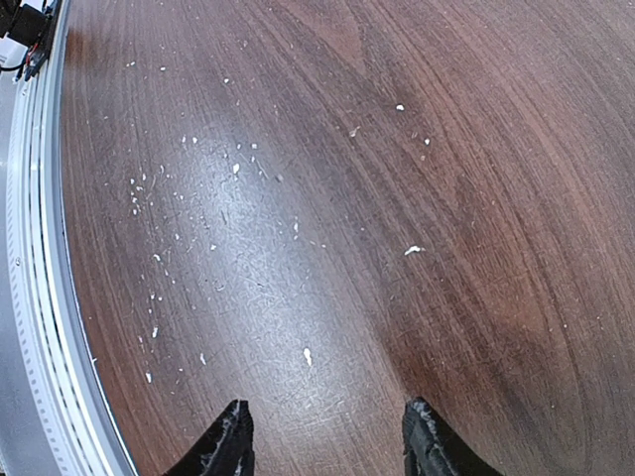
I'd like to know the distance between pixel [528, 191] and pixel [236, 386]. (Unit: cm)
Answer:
The actual distance between pixel [528, 191] and pixel [236, 386] is close to 17.0 cm.
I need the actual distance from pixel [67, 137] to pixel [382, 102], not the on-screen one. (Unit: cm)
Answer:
A straight line from pixel [67, 137] to pixel [382, 102] would be 30.3 cm long.
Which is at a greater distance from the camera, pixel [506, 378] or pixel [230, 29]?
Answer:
From the camera's viewpoint, the farther of pixel [506, 378] and pixel [230, 29] is pixel [230, 29].
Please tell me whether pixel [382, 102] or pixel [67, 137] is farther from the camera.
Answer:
In terms of distance to the camera, between pixel [382, 102] and pixel [67, 137] the larger belongs to pixel [67, 137].
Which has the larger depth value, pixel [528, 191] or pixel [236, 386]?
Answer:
Between pixel [528, 191] and pixel [236, 386], the more distant from the lens is pixel [236, 386].
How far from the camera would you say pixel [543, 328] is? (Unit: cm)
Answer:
The z-distance from the camera to pixel [543, 328] is 11.7 cm.
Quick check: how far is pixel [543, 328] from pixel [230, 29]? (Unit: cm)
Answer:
A string stretched from pixel [543, 328] to pixel [230, 29] would measure 24.9 cm.
